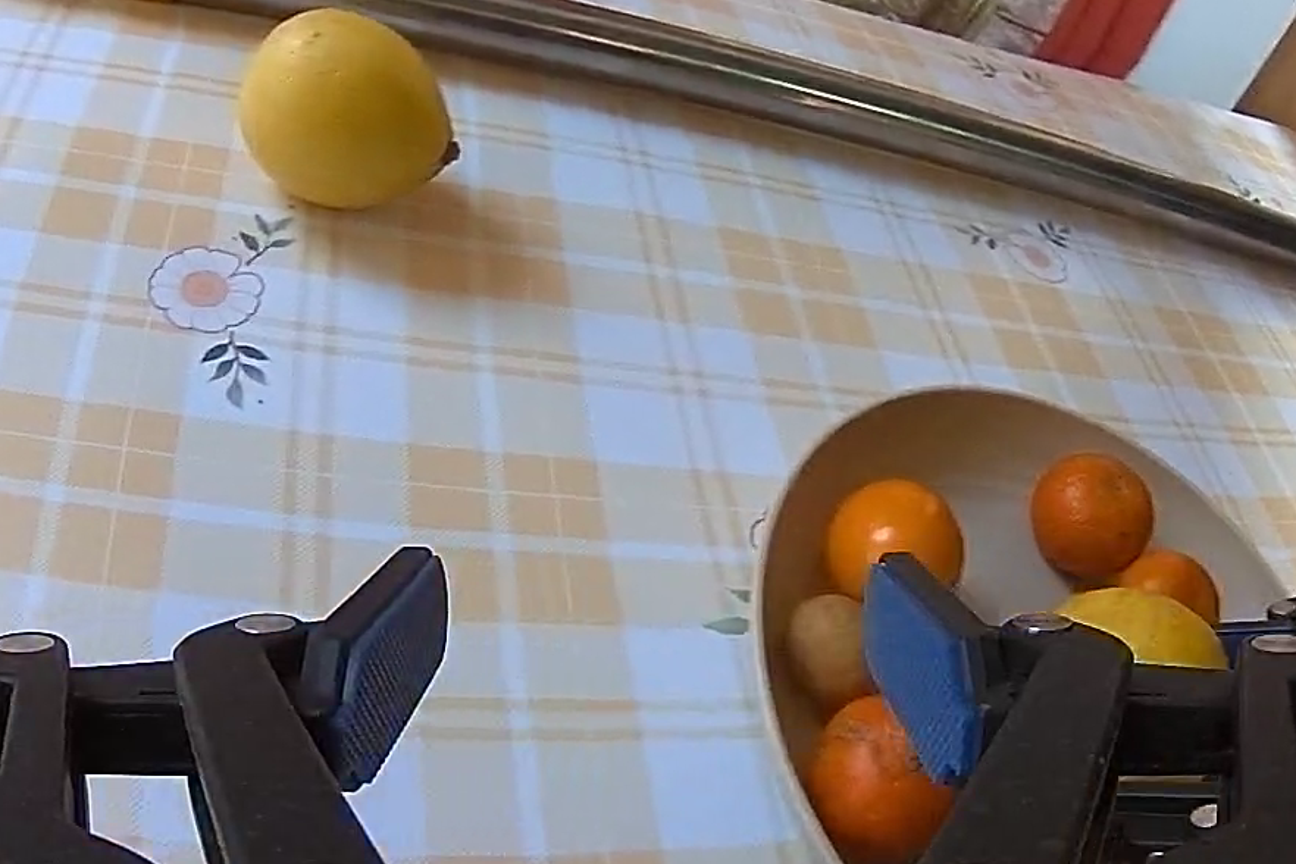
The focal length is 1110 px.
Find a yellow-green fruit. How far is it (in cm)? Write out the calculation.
Location: (340, 110)
Opposite edges: (251, 154), (426, 66)
Apparent size = sqrt((426 - 251)^2 + (154 - 66)^2) = 196 px
True size: about 5.5 cm
Depth = focal length * true size / apparent size = 1110 * 5.5 / 196 = 31.1 cm
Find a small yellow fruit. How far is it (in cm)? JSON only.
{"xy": [829, 628], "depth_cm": 23.8}
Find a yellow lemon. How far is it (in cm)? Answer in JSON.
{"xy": [1171, 628], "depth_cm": 22.5}
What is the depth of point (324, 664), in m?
0.097
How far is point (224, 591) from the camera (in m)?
0.222
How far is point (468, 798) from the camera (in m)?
0.210
